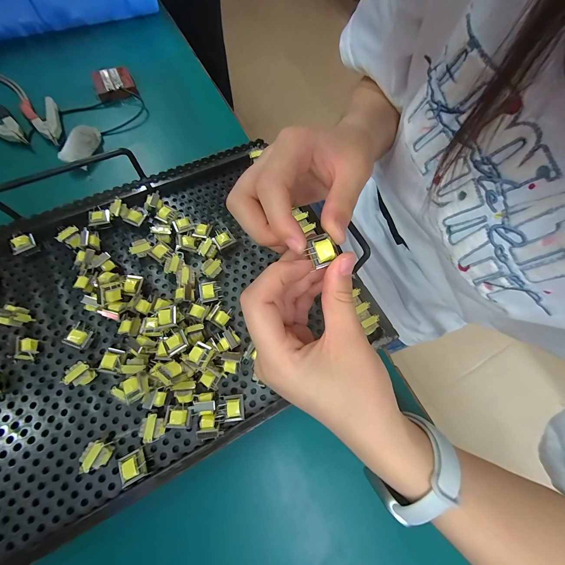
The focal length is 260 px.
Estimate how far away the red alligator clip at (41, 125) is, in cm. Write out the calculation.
Edge pixels: (22, 99), (59, 145)
Actual size ≈ 7.4 cm
Size in pixels = √((59 − 22)² + (145 − 99)²) = 59 px
Distance from the camera = focal length × actual size / size in pixels = 260 × 7.4 / 59 = 32.6 cm
